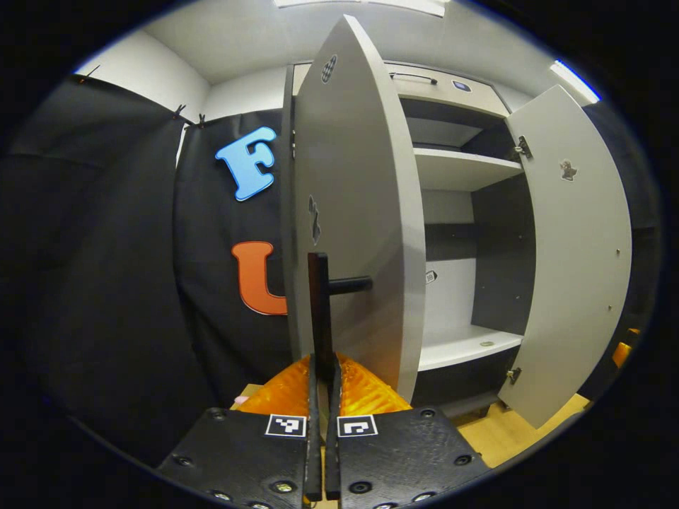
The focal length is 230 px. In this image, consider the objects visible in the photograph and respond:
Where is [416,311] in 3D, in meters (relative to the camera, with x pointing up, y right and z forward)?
(-0.035, 0.042, 0.114)

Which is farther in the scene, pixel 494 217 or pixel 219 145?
pixel 219 145

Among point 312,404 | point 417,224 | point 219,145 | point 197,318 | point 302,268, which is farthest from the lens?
point 219,145

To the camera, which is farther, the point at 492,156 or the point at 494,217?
the point at 494,217

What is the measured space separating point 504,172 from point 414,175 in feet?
1.460

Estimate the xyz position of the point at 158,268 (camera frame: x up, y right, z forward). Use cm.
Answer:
(-5.0, -57.3, 55.1)

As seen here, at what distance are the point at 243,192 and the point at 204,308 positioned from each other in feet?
1.629

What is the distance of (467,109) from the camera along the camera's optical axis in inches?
12.99

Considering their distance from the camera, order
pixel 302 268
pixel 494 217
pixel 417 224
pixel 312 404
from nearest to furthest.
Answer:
pixel 312 404 → pixel 417 224 → pixel 302 268 → pixel 494 217

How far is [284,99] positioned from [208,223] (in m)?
0.575

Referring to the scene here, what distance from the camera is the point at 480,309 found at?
59.1 cm

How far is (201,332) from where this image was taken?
2.183 feet

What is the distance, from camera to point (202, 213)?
27.53 inches

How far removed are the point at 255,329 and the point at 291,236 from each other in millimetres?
566

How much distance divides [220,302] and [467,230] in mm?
857

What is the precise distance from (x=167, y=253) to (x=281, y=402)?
75.8 centimetres

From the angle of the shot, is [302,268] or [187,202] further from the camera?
[187,202]

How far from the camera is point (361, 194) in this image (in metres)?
0.149

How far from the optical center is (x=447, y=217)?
24.25 inches

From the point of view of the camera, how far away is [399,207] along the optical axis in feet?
0.371

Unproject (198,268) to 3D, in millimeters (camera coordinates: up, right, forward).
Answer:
(-53, -490, 678)

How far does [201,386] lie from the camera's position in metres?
0.592

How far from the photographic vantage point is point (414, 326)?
11.4 centimetres
